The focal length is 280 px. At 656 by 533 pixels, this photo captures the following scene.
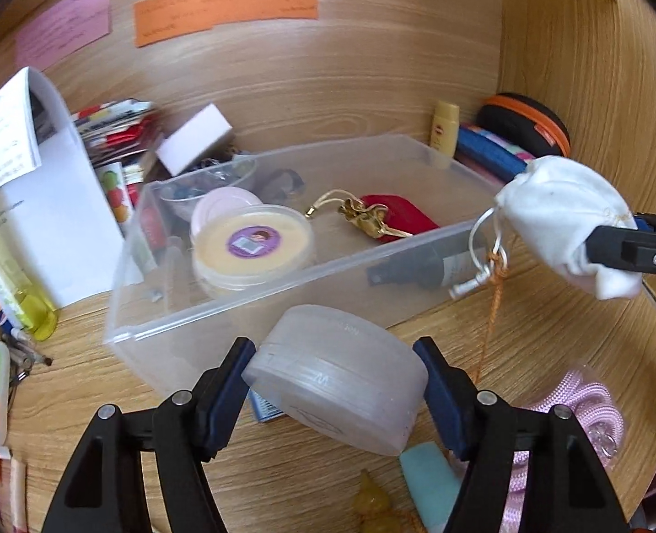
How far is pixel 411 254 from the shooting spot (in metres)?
0.133

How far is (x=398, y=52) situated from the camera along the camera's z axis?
11.17 inches

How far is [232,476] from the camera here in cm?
11.1

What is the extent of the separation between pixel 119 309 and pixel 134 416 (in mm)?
55

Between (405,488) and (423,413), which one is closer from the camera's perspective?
(405,488)

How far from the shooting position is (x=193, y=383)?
0.131 meters

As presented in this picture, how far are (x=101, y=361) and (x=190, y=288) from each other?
100 millimetres

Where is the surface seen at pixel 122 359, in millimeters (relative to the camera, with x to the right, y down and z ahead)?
(-90, 40, 93)

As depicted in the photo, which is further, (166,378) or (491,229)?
(491,229)

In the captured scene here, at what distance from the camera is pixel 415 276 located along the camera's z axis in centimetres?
15.2

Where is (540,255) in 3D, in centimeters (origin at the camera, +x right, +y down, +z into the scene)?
(9.9, -0.6, 10.4)

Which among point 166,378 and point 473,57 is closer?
point 166,378

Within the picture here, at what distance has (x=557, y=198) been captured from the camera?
9.7cm

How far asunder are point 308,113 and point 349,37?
0.114 metres

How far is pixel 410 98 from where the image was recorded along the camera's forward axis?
0.334 meters

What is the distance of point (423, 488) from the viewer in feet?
0.302

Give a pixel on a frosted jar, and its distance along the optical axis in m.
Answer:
(335, 381), 0.068 m

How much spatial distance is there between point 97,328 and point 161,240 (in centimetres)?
10.1
